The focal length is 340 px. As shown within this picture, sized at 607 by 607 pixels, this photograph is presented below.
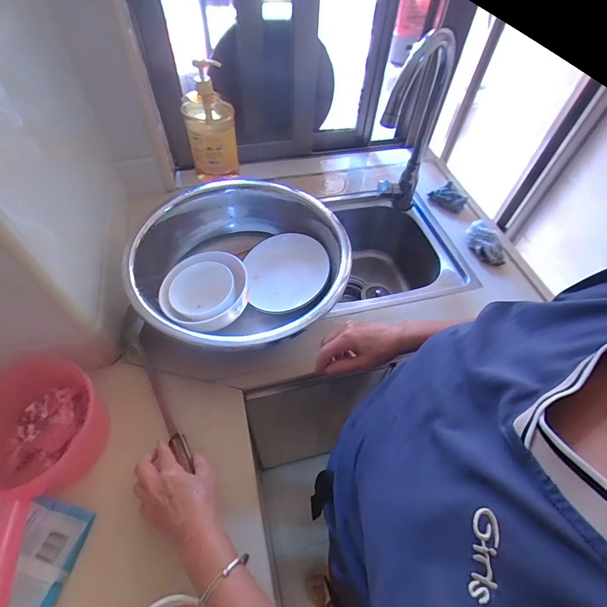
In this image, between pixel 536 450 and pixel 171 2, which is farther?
pixel 171 2

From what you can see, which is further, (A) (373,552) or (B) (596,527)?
(A) (373,552)

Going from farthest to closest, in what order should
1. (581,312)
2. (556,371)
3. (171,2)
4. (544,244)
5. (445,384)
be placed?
(544,244)
(171,2)
(445,384)
(581,312)
(556,371)

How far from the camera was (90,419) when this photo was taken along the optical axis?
1.620ft

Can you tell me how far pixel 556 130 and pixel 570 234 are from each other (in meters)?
0.455

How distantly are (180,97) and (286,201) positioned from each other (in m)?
0.384

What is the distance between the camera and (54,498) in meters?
0.451

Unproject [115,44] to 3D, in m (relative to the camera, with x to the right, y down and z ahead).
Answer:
(-0.331, -0.455, 0.606)

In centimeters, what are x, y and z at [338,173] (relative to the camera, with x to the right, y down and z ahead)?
(9.7, -36.1, 95.9)

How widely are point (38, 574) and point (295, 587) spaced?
0.877 meters

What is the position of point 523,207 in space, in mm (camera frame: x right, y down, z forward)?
(967, -422, 1515)

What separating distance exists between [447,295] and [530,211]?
1119 mm

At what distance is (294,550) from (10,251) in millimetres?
1150

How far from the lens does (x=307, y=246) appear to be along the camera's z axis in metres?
0.690

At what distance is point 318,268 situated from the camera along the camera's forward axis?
677mm

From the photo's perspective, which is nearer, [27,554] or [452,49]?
[27,554]

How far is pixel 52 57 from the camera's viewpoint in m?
0.606

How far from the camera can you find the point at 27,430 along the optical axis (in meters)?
0.475

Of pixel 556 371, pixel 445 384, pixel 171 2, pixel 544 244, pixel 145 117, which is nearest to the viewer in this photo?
pixel 556 371

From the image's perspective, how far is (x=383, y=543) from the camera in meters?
0.245

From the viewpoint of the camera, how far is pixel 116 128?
0.719 m

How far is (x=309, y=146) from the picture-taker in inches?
39.56

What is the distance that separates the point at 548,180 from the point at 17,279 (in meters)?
1.734
